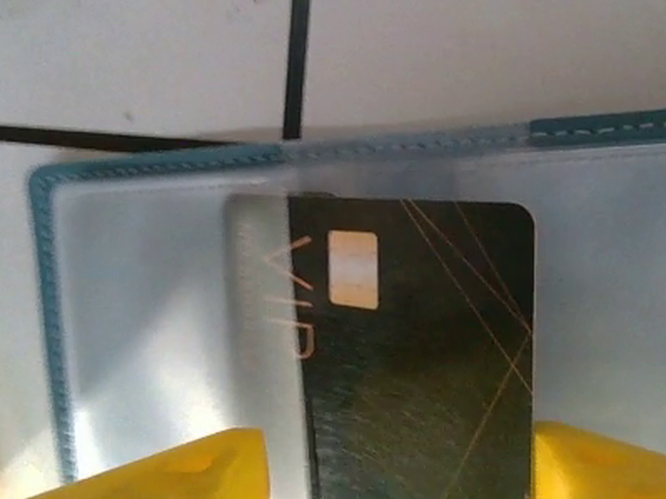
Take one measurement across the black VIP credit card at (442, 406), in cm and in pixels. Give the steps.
Physical span: about 3.8 cm
Edges: (307, 404), (532, 408)
Span in pixels = sqrt((532 - 307)^2 + (408 - 404)^2) = 225 px
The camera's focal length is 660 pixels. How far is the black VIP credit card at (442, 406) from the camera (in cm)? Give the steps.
Depth = focal length * physical span / span in pixels = 660 * 3.8 / 225 = 11.1 cm
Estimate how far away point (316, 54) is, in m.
0.117
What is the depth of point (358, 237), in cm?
10.9
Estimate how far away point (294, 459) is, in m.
0.117
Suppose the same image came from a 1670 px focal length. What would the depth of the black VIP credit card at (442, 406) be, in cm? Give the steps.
Depth = focal length * physical span / span in pixels = 1670 * 3.8 / 225 = 28.2 cm
